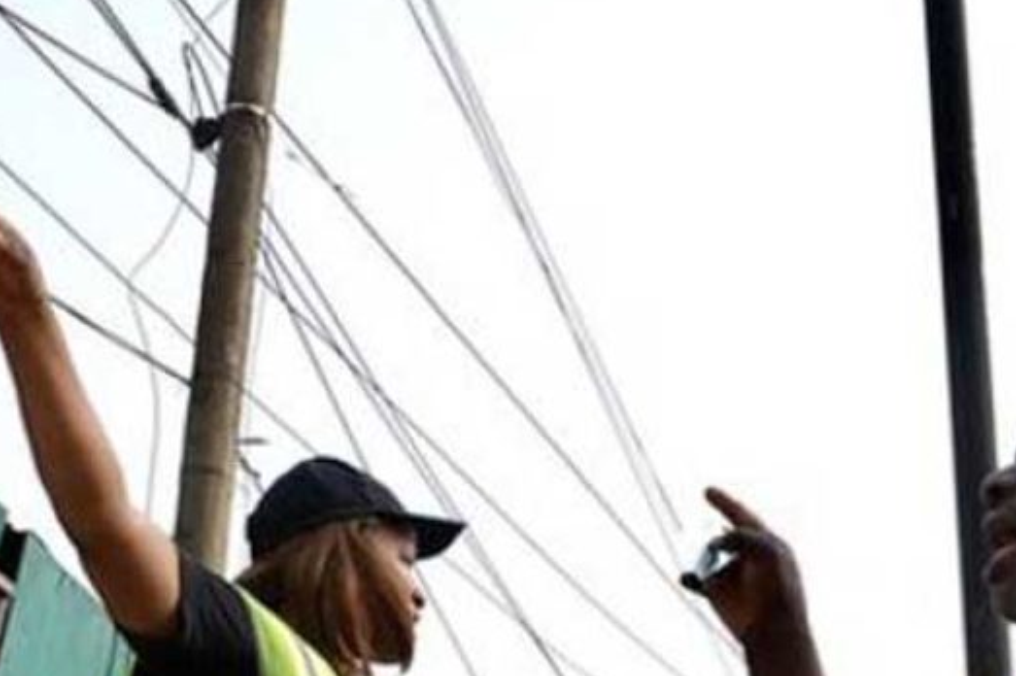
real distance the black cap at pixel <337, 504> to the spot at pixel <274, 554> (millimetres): 111
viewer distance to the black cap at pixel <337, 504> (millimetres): 3115
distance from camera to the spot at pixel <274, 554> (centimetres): 316
